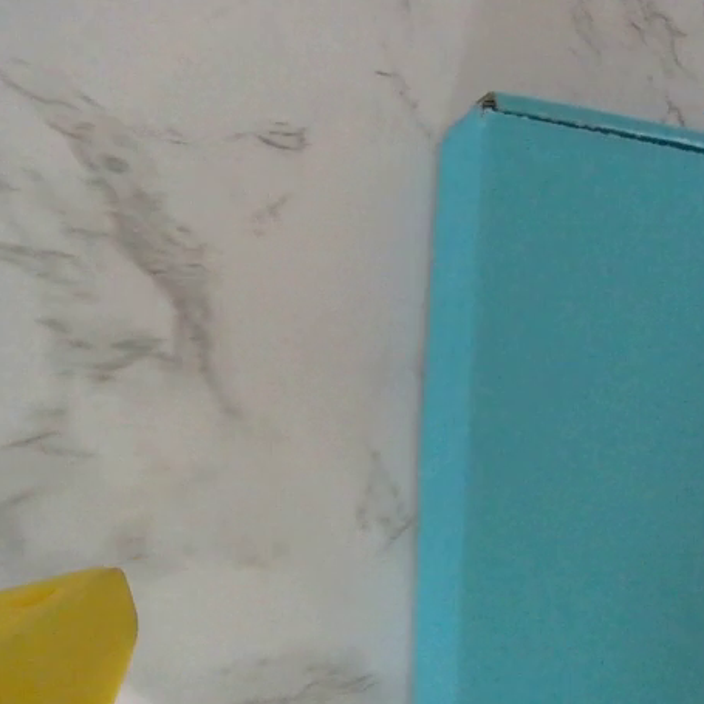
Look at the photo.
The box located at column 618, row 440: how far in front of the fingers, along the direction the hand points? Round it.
0.08 metres.
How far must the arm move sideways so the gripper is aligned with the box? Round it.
Right 0.05 metres.
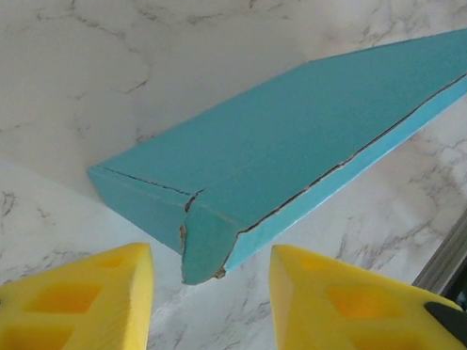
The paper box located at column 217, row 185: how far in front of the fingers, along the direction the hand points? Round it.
0.03 metres.
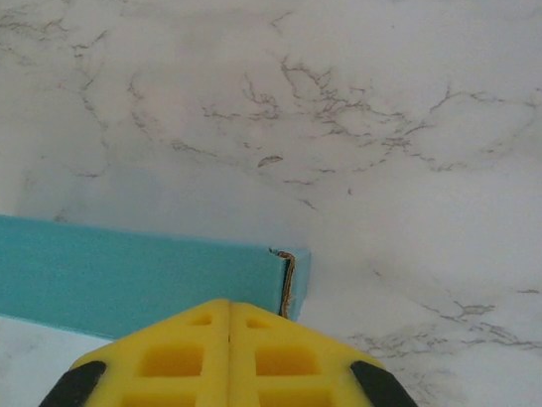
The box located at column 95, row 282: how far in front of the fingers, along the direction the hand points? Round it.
0.03 metres.
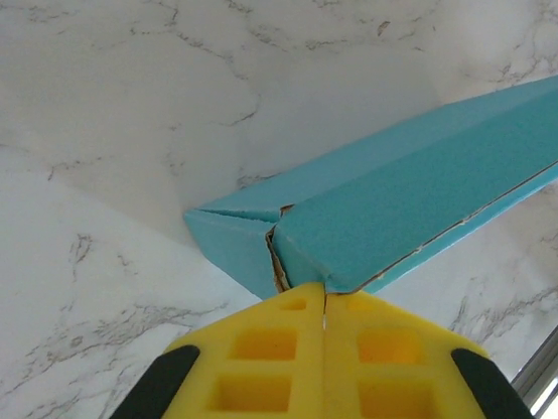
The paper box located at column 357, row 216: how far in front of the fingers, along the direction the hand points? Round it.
0.03 metres.
